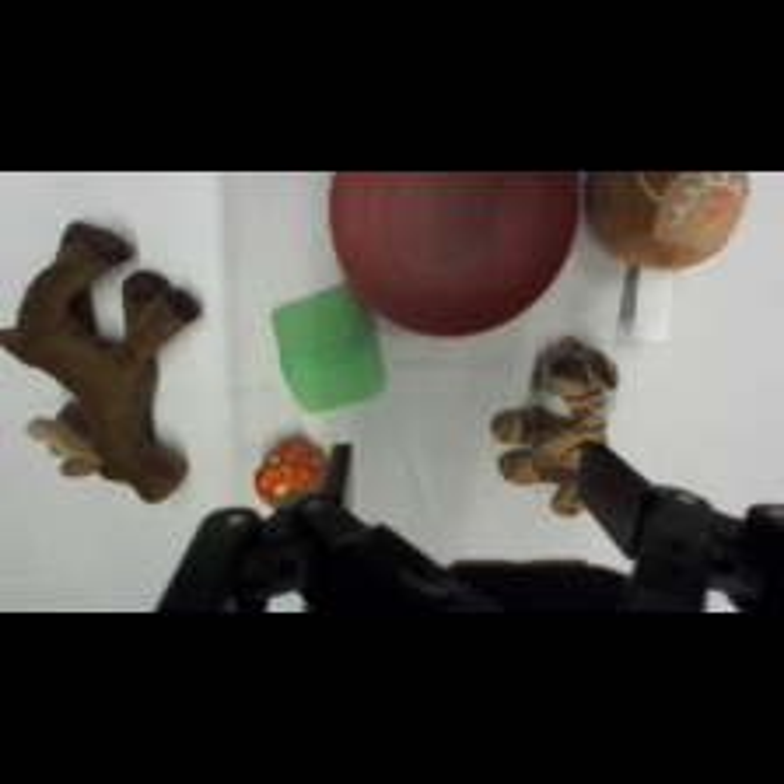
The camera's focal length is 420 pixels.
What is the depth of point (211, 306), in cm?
36.5
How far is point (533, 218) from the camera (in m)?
0.326
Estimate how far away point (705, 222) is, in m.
0.277
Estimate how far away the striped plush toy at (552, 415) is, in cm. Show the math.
True size ~ 13.5 cm
Edges: (531, 483), (576, 340)
Size in pixels = sqrt((576 - 531)**2 + (483 - 340)**2) = 150 px
Depth = focal length * true size / size in pixels = 420 * 13.5 / 150 = 37.8 cm
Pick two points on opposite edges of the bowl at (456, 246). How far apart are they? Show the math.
True size ~ 16.7 cm
Edges: (337, 253), (568, 253)
Size in pixels = 568 - 337 = 231 px
